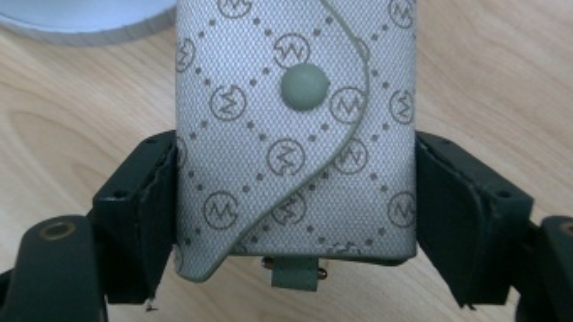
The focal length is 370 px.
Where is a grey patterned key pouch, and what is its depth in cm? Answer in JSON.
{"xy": [295, 19], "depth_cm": 7.4}
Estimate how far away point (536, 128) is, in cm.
18.6
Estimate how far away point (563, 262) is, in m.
0.06
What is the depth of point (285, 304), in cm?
16.4
